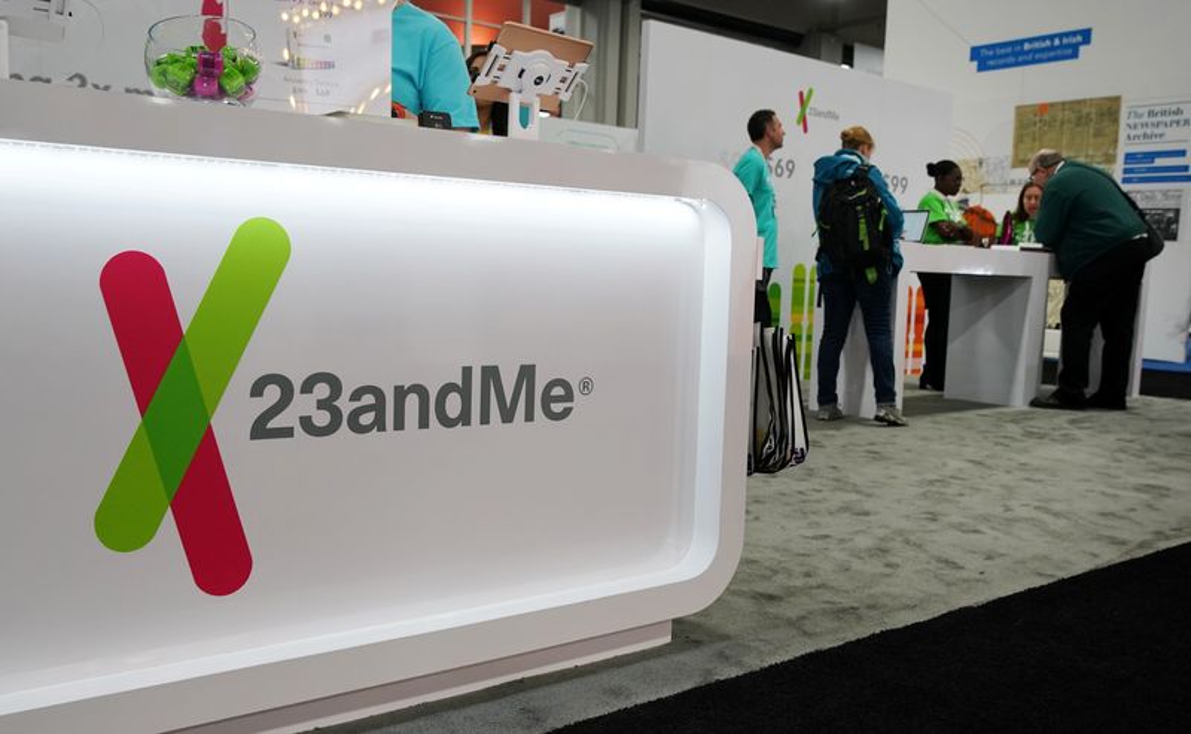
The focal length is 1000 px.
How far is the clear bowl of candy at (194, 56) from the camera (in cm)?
166.1
